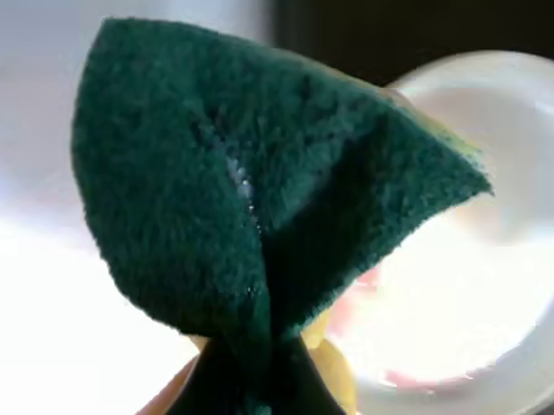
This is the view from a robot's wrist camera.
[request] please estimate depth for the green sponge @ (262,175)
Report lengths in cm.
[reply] 8.5 cm
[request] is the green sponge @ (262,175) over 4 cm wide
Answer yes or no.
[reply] Yes
